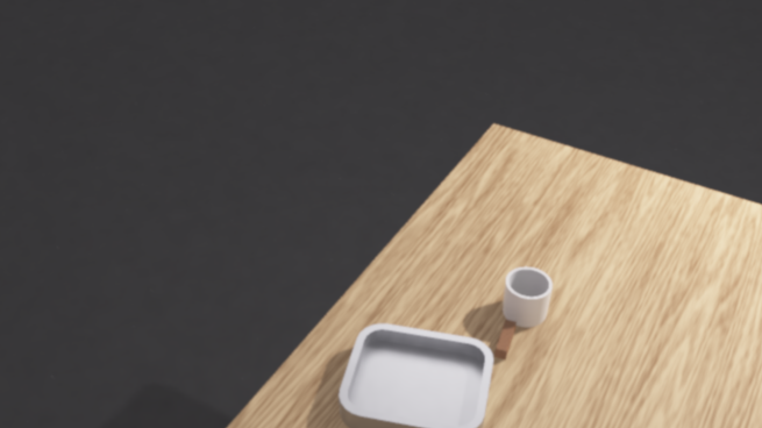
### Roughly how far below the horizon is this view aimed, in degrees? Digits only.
39

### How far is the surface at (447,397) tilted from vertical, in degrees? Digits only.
90

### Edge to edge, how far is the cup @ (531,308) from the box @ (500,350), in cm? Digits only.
0.8

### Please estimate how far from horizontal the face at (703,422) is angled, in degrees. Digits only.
0

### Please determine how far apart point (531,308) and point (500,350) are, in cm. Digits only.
6.6

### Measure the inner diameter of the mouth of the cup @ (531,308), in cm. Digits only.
4.9

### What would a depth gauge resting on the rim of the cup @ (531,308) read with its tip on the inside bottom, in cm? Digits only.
4.6

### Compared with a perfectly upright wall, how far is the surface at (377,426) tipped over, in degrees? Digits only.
0

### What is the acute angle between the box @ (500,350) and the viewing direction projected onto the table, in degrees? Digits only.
19

